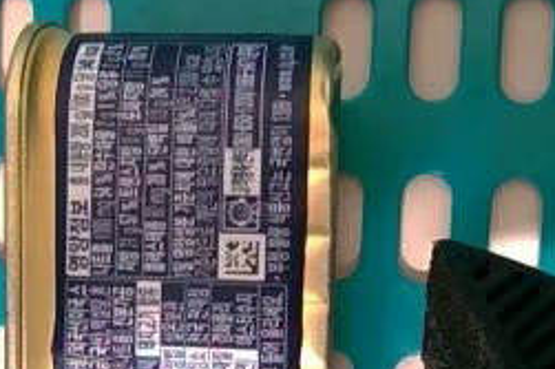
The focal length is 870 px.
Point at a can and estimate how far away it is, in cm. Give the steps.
Pixel: (182, 323)
Endpoints: (5, 315), (330, 320)
Apparent size = √((330 - 5)² + (320 - 315)²) = 325 px
Actual size ≈ 5.0 cm
Depth = focal length · actual size / apparent size = 870 · 5.0 / 325 = 13.4 cm
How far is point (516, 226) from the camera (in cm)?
17.6
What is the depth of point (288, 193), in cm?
12.8
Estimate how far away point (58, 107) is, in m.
0.132
